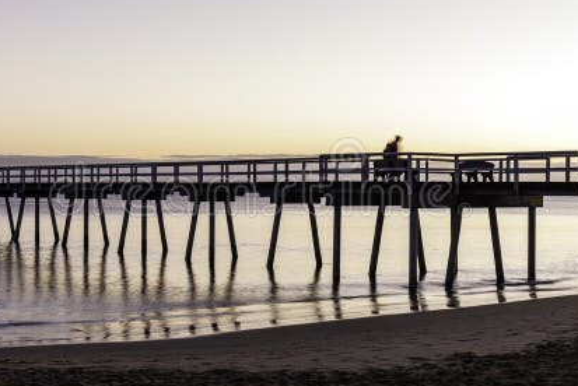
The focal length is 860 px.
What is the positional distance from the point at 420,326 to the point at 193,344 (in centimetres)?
437

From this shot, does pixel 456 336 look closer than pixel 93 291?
Yes

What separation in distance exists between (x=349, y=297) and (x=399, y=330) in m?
9.23

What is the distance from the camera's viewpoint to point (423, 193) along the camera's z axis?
25.2 meters

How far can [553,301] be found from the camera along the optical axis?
2019 cm

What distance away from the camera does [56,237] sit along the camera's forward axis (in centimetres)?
4511

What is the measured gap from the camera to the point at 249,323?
62.7 ft

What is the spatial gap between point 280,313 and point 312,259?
1771 cm

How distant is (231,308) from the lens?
22.9m

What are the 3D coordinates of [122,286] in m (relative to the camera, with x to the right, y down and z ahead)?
(-5.54, 3.10, 28.57)

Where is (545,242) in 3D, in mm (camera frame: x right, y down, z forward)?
(15538, 3019, 53025)

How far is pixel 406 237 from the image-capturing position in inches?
2211

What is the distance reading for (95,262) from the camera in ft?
122

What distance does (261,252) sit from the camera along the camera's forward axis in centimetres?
4264

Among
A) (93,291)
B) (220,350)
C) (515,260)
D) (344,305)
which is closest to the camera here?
(220,350)

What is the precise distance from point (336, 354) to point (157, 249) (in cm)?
3173

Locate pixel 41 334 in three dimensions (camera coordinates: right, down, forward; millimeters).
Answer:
(-5316, 3050, 18395)

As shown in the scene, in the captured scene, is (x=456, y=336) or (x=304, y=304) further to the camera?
(x=304, y=304)

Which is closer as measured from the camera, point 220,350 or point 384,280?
point 220,350

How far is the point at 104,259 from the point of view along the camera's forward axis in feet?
126

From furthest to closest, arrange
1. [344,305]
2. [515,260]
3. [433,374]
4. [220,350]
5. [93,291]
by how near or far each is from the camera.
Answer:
[515,260], [93,291], [344,305], [220,350], [433,374]

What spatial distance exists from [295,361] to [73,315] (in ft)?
36.1

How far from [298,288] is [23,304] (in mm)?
8545
